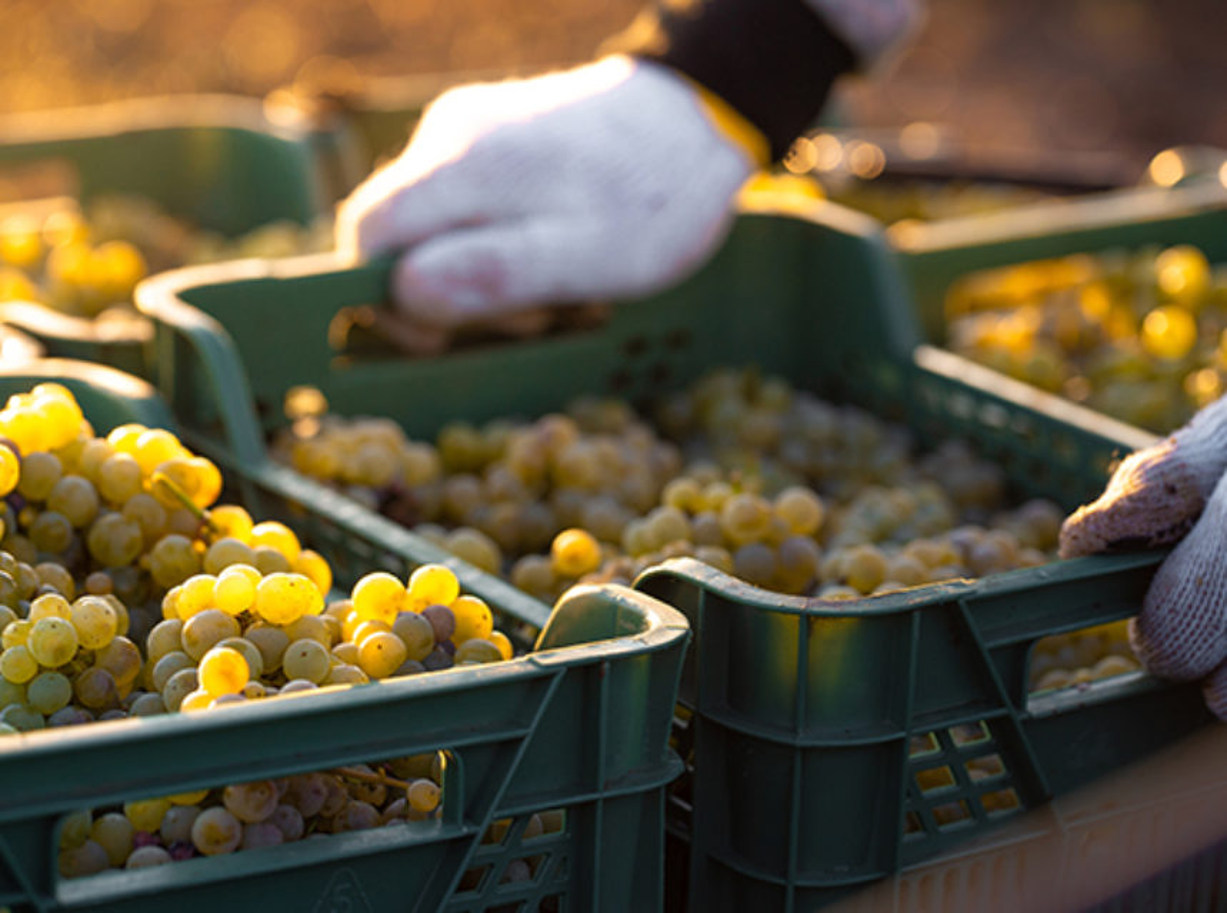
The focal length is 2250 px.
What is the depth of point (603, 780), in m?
0.576
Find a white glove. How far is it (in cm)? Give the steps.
Position in the image: (549, 193)
Edges: (337, 245), (740, 147)
Size in the image = sqrt((740 - 337)^2 + (245 - 147)^2) = 415 px
Real size ≈ 15.8 cm
Distance from the camera = focal length * real size / size in the image = 2250 * 15.8 / 415 = 85.7 cm
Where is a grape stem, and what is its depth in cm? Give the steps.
Position in the image: (370, 777)
Edges: (333, 769), (407, 785)
Size in the image = sqrt((407 - 333)^2 + (785 - 769)^2) = 76 px
Real size ≈ 2.0 cm
Distance from the camera = focal length * real size / size in the image = 2250 * 2.0 / 76 = 59.2 cm
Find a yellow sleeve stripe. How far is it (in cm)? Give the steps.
Position in the image: (734, 126)
Edges: (686, 79), (770, 163)
Size in the image = sqrt((770 - 686)^2 + (163 - 79)^2) = 119 px
Real size ≈ 4.8 cm
Distance from the camera = focal length * real size / size in the image = 2250 * 4.8 / 119 = 90.8 cm
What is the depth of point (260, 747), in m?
0.544
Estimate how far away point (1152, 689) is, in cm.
65.5
